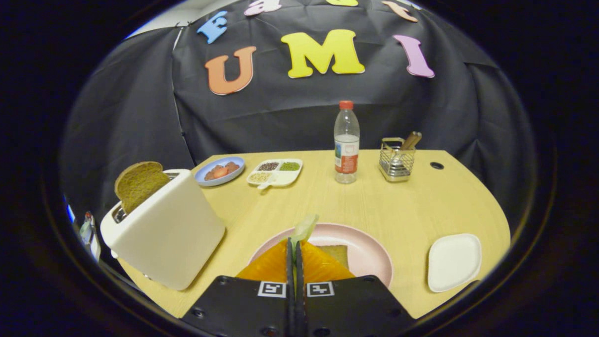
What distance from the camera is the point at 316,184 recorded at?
0.444 metres

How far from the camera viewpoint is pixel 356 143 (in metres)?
0.370

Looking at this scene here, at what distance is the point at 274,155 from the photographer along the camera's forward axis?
0.683 m

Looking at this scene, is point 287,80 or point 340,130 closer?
point 340,130

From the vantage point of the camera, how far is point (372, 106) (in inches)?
25.18

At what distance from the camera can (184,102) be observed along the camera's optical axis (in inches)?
26.89

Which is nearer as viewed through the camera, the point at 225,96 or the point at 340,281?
the point at 340,281

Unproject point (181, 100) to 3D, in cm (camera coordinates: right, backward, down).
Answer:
(-71.8, -67.4, -47.7)

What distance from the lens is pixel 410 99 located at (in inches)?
22.40

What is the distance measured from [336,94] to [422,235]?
695 millimetres

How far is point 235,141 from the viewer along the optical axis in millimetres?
806

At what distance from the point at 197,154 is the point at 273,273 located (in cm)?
101.6

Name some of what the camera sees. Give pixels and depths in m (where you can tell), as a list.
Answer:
- wooden table [384, 205]: 0.318 m
- white square tray [453, 261]
- plastic bottle [346, 142]: 0.366 m
- wire utensil holder [397, 159]
- pink plate [370, 251]: 0.200 m
- white toaster [169, 233]

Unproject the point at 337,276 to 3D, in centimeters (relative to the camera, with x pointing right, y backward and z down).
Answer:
(2.4, -7.5, 7.8)

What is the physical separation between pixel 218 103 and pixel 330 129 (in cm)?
62.0

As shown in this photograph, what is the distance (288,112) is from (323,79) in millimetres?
253

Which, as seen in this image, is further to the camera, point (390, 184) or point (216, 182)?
point (216, 182)

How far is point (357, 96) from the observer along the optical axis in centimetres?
63.1
